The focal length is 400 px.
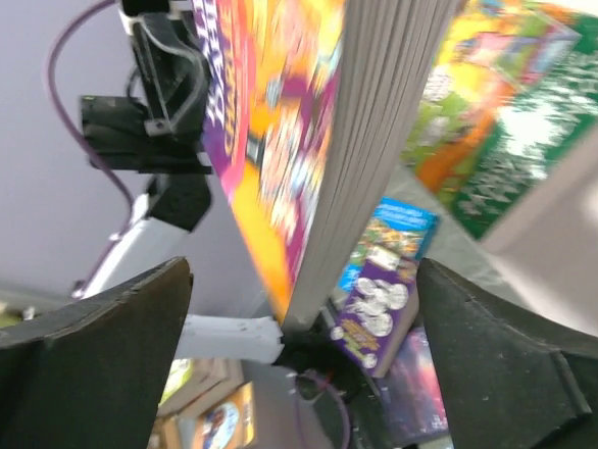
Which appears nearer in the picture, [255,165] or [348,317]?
[255,165]

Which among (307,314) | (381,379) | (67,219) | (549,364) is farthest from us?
(67,219)

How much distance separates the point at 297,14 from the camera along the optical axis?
120 mm

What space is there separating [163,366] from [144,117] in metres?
0.322

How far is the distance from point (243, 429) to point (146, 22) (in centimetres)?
82.2

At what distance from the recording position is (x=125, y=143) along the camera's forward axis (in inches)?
15.54

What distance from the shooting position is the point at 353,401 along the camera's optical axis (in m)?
0.700

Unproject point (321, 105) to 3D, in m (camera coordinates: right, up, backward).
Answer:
(0.006, 0.033, -0.111)

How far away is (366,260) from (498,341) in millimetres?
659

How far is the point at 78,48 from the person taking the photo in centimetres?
62.6

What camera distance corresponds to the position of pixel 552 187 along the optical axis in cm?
21.5

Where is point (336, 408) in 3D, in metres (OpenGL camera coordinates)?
(0.067, -0.330, -0.719)

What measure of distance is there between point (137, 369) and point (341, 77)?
3.70 inches

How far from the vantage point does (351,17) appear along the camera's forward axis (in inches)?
3.72

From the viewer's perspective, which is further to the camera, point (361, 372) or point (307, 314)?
point (361, 372)

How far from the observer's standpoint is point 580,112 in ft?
0.653

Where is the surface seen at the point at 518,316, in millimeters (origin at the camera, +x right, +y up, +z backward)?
(50, -21, -88)

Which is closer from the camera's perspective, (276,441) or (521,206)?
(521,206)

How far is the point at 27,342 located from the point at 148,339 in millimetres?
45

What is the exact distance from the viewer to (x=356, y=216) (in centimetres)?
12.5

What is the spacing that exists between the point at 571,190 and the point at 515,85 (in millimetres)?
71

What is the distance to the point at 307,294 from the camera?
13.9 centimetres

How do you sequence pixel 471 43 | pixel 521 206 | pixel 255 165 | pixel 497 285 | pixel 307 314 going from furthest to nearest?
pixel 497 285
pixel 471 43
pixel 521 206
pixel 255 165
pixel 307 314
